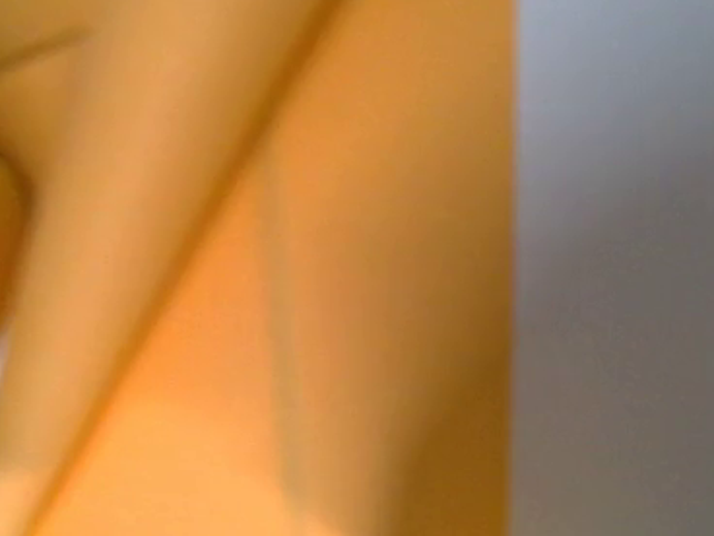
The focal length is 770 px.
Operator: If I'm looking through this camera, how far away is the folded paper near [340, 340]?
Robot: 96 mm
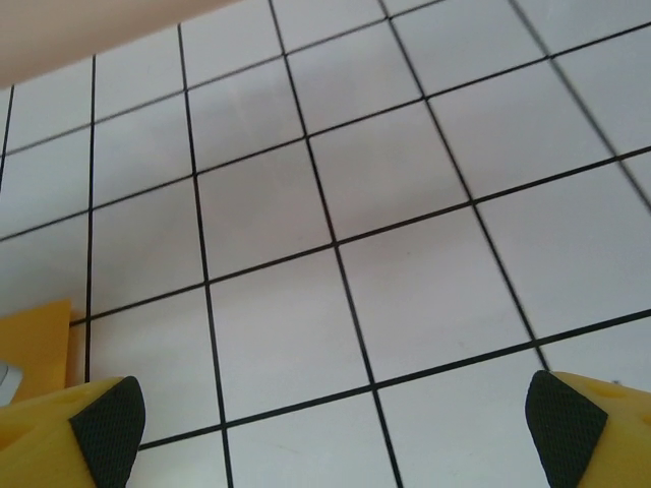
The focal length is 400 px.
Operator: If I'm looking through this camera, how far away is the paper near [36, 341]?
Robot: 305 mm
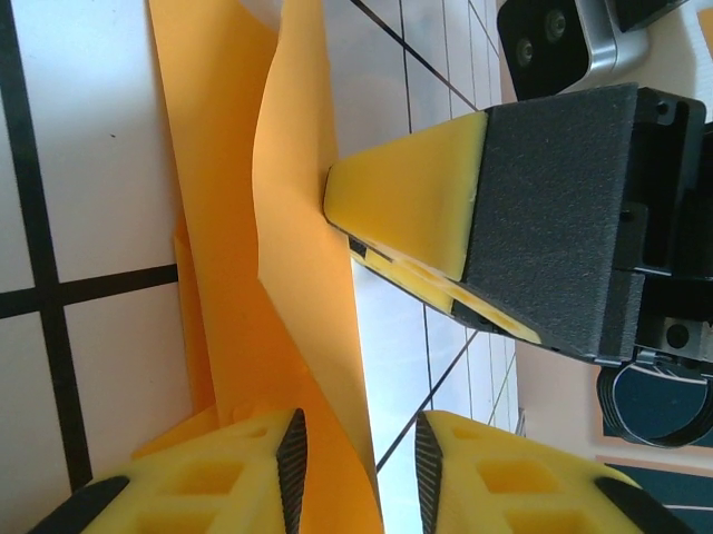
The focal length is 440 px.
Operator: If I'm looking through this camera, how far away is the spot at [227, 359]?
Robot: 109 mm
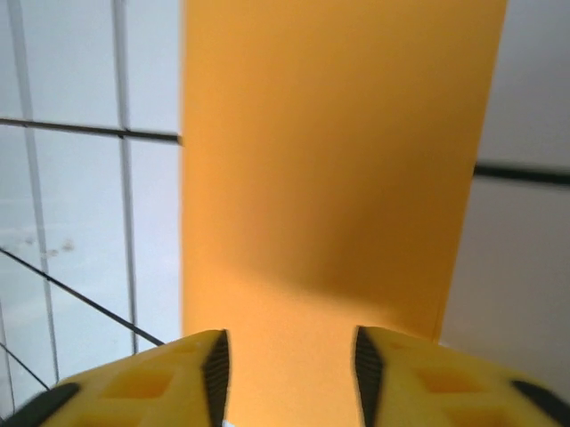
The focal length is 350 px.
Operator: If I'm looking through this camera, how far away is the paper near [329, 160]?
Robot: 105 mm
